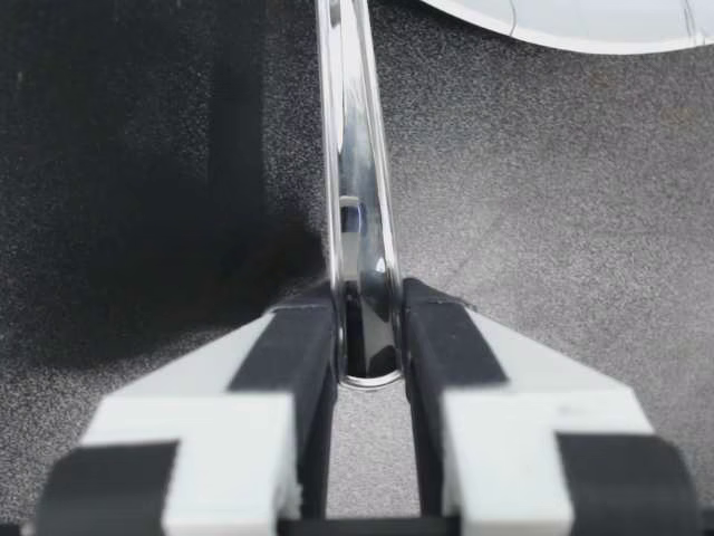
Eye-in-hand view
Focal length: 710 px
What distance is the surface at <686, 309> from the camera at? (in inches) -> About 7.2 inches from the camera.
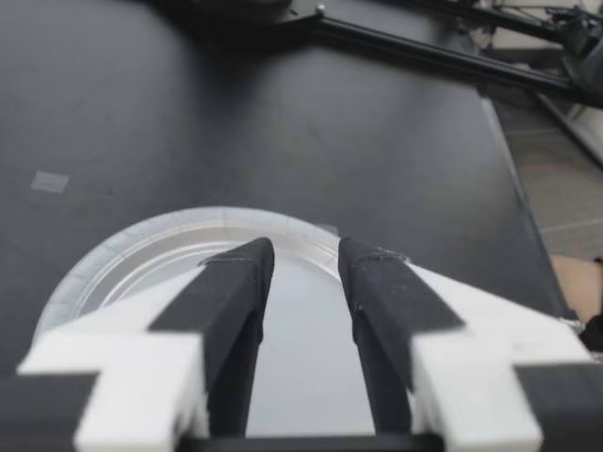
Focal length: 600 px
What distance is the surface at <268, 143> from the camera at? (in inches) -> About 21.4 inches from the camera.
